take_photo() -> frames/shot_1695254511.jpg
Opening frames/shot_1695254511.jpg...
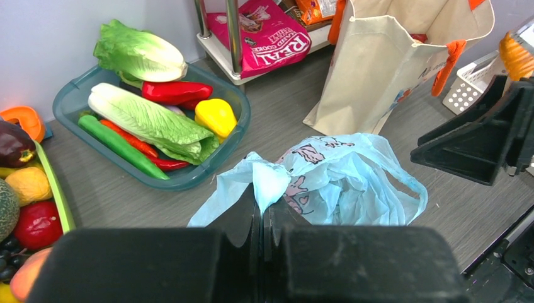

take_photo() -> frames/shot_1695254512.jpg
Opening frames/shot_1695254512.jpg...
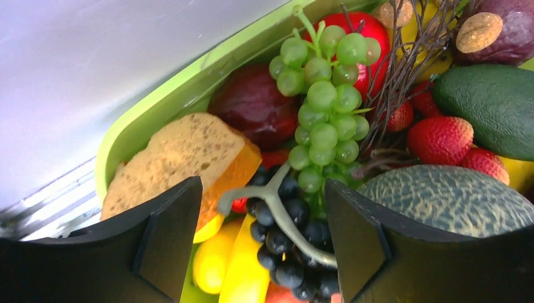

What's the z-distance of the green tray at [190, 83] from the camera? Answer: The camera depth at the green tray at [190, 83] is 203 millimeters.
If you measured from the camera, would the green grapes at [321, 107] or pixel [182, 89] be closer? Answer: Comparing the green grapes at [321, 107] with pixel [182, 89], the nearer to the camera is the green grapes at [321, 107].
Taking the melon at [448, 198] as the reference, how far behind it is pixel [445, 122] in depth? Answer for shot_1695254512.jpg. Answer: Compared with the melon at [448, 198], pixel [445, 122] is farther from the lens by 52 millimeters.
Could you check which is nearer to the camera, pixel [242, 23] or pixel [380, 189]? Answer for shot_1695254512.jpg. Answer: Of pixel [380, 189] and pixel [242, 23], the one nearer the lens is pixel [380, 189].
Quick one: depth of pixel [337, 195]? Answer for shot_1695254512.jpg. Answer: The z-distance from the camera to pixel [337, 195] is 124 millimeters.
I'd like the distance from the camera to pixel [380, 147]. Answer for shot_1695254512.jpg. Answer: The distance between the lens and pixel [380, 147] is 218 millimeters.
